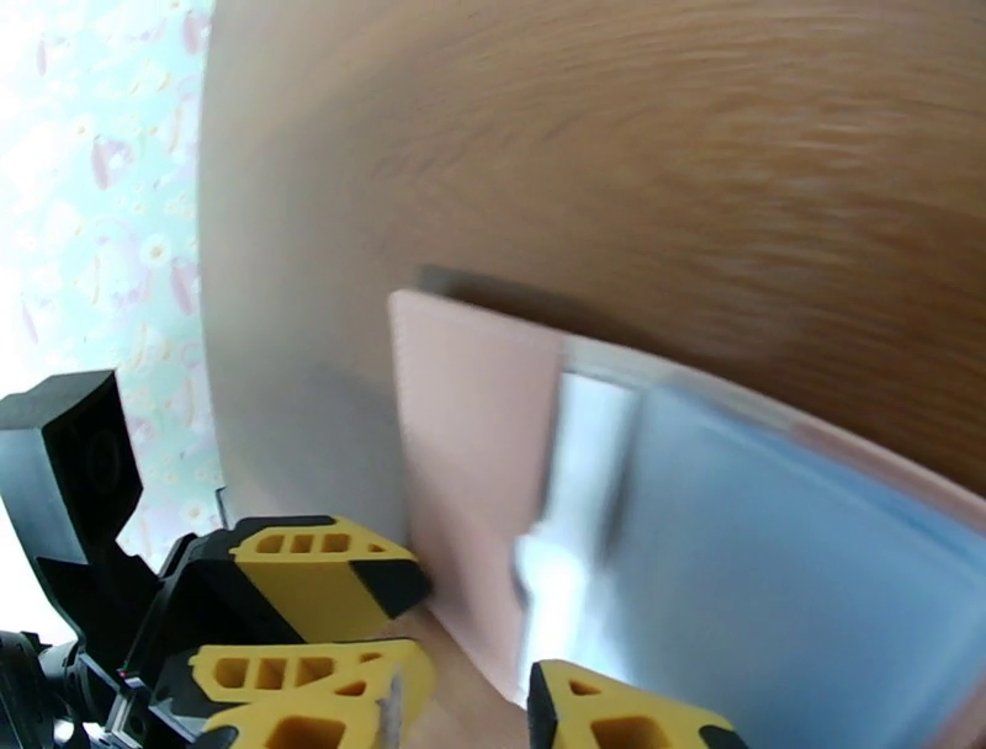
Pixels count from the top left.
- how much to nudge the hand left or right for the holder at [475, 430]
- 0.005 meters left
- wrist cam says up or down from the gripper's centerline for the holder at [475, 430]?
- up
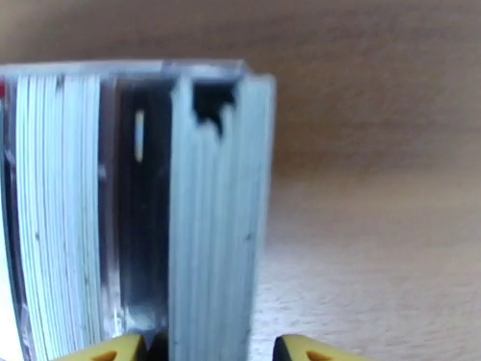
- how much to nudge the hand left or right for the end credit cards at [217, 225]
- 0.004 meters left
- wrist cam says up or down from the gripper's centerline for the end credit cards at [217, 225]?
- up
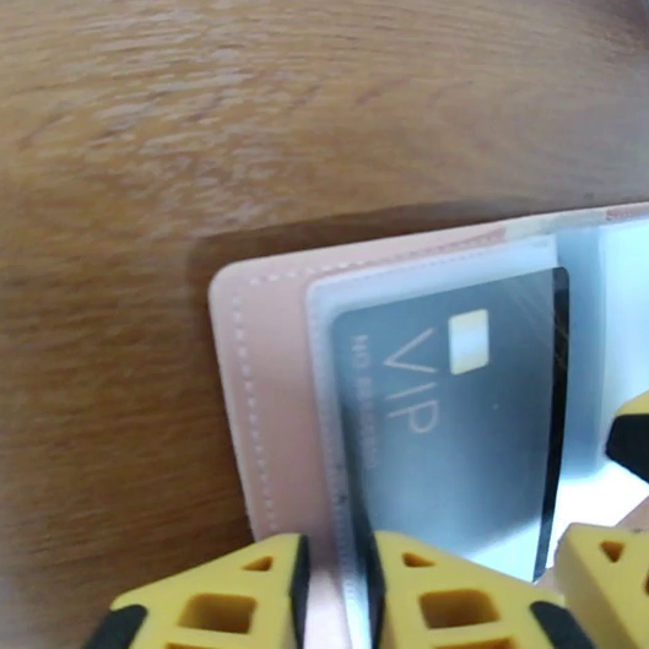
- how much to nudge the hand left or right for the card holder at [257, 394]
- 0.017 meters left
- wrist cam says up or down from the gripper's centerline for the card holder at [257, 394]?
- up
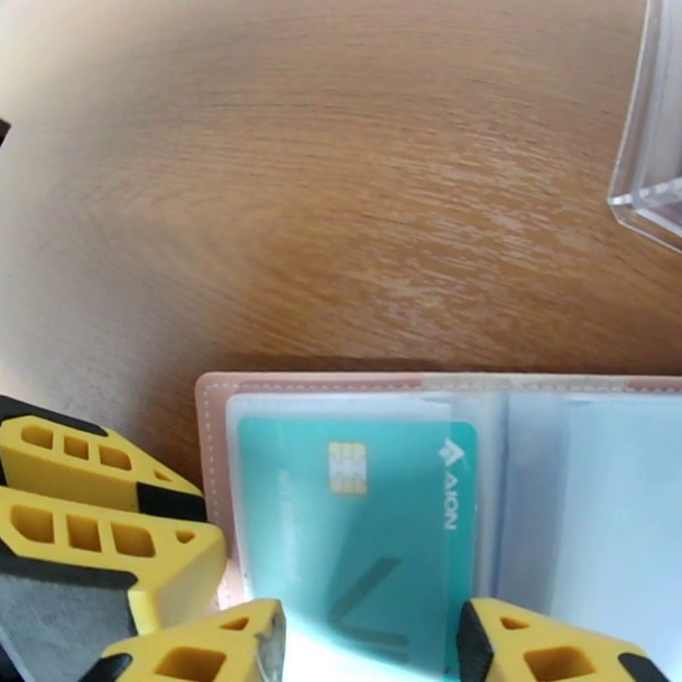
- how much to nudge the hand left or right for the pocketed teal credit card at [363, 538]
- 0.008 meters left
